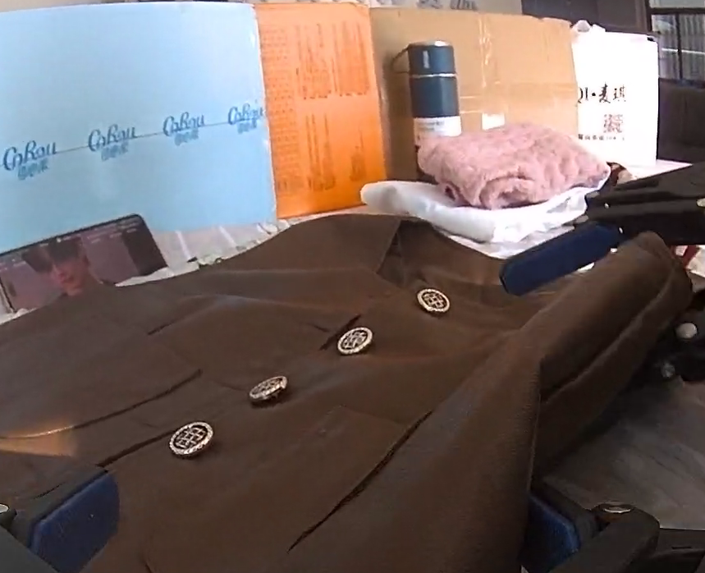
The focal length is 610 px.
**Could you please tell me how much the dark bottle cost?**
Sorry, the photo can't show its price.

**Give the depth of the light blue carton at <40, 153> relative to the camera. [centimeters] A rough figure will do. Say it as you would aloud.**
Fifty centimetres

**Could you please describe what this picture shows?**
A brown garment with decorative buttons lies spread out among dark gripper parts, with a phone, a folded fuzzy pink item, a dark bottle and blue, orange and tan panels behind it.

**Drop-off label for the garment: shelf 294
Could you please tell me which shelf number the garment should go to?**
Shelf 294.

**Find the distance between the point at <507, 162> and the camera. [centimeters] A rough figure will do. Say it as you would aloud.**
Sixty-three centimetres

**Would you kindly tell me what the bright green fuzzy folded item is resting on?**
It's pink, not green; it rests on something white.

